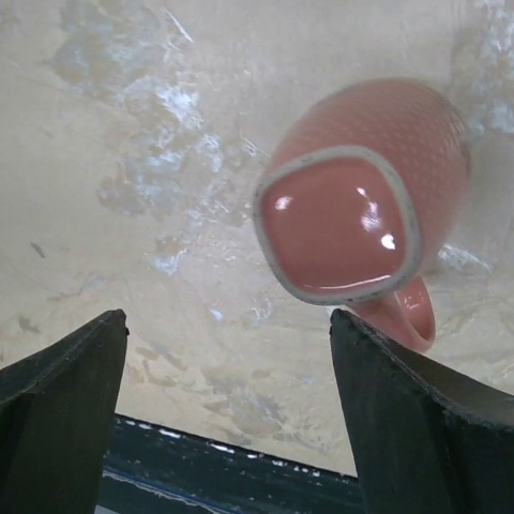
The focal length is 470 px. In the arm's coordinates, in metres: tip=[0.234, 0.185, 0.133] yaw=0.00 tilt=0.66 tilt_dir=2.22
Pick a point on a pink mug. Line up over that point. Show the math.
Pink mug: at (362, 187)
Spot straight below the gripper: (323, 249)
Gap right in the picture ~ 0.037 m
Gap up in the picture ~ 0.051 m
Picture right, in the arm's axes = (cos(yaw), sin(yaw)) = (cos(0.00), sin(0.00)) = (1.000, 0.000)
Picture up, in the arm's axes = (-sin(yaw), cos(yaw)) = (0.000, 1.000)
Move = gap right * picture right + gap up * picture up = 0.037 * (1.000, 0.000) + 0.051 * (0.000, 1.000) = (0.037, 0.051) m
Target = tip + move = (0.234, 0.185) + (0.037, 0.051) = (0.271, 0.236) m
Distance to move = sqrt(0.037**2 + 0.051**2) = 0.063 m
Already lined up (within 0.02 m)? 0.063 >= 0.02, so no
